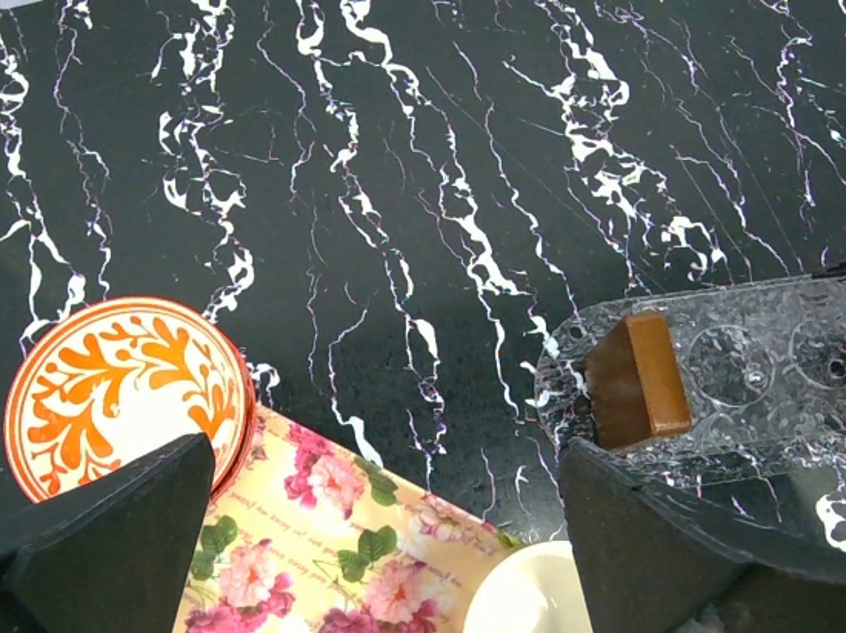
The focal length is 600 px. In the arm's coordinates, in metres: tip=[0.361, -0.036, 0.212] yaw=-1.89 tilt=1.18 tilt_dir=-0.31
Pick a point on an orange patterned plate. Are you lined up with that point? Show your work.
Orange patterned plate: pixel (126, 394)
Where the gripper would land if lowered vertically: (390, 517)
Error right in the picture ≈ -0.146 m
Error up in the picture ≈ 0.061 m
Picture right, in the arm's axes = (cos(yaw), sin(yaw)) = (cos(-1.89), sin(-1.89)) = (-0.314, -0.949)
Picture up, in the arm's axes = (-sin(yaw), cos(yaw)) = (0.949, -0.314)
Move = error right · picture right + error up · picture up = -0.146 · (-0.314, -0.949) + 0.061 · (0.949, -0.314) = (0.104, 0.119) m
Goal = tip + move = (0.361, -0.036) + (0.104, 0.119) = (0.465, 0.083) m
Length of the move = √(0.104² + 0.119²) = 0.158 m
Lined up (within 0.02 m)? 0.158 ≥ 0.02, so no
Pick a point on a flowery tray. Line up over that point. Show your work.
Flowery tray: pixel (342, 538)
Where the gripper would land if lowered vertically: (390, 517)
Error right in the picture ≈ -0.027 m
Error up in the picture ≈ -0.012 m
Picture right, in the arm's axes = (cos(yaw), sin(yaw)) = (cos(-1.89), sin(-1.89)) = (-0.314, -0.949)
Picture up, in the arm's axes = (-sin(yaw), cos(yaw)) = (0.949, -0.314)
Move = error right · picture right + error up · picture up = -0.027 · (-0.314, -0.949) + (-0.012) · (0.949, -0.314) = (-0.003, 0.029) m
Goal = tip + move = (0.361, -0.036) + (-0.003, 0.029) = (0.358, -0.007) m
Length of the move = √((-0.003)² + 0.029²) = 0.029 m
Lined up already (within 0.02 m)? 0.029 ≥ 0.02, so no
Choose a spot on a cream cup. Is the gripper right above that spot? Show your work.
Cream cup: pixel (528, 630)
Where the gripper would land if lowered vertically: (390, 517)
Error right in the picture ≈ 0.064 m
Error up in the picture ≈ -0.054 m
Picture right, in the arm's axes = (cos(yaw), sin(yaw)) = (cos(-1.89), sin(-1.89)) = (-0.314, -0.949)
Picture up, in the arm's axes = (-sin(yaw), cos(yaw)) = (0.949, -0.314)
Move = error right · picture right + error up · picture up = 0.064 · (-0.314, -0.949) + (-0.054) · (0.949, -0.314) = (-0.071, -0.044) m
Goal = tip + move = (0.361, -0.036) + (-0.071, -0.044) = (0.290, -0.080) m
Length of the move = √((-0.071)² + (-0.044)²) = 0.084 m
Lined up (within 0.02 m)? 0.084 ≥ 0.02, so no
